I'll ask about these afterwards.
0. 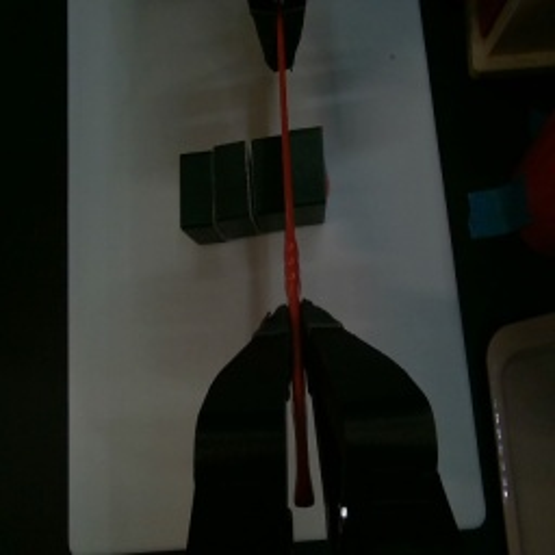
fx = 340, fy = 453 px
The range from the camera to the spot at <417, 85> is 24.1cm.
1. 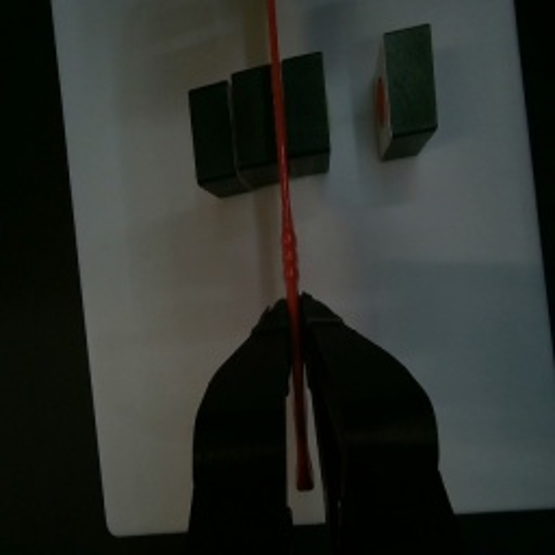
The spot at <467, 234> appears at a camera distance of 17.4cm.
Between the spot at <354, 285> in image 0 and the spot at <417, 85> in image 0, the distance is 11.8cm.
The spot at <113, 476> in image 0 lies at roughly 23.2cm from the camera.
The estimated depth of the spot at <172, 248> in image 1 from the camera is 20.1cm.
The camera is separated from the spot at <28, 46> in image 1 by 21.2cm.
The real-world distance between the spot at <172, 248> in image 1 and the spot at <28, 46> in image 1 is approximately 13.5cm.
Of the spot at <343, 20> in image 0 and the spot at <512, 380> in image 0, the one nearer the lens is the spot at <512, 380> in image 0.
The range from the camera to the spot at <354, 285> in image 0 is 22.9cm.
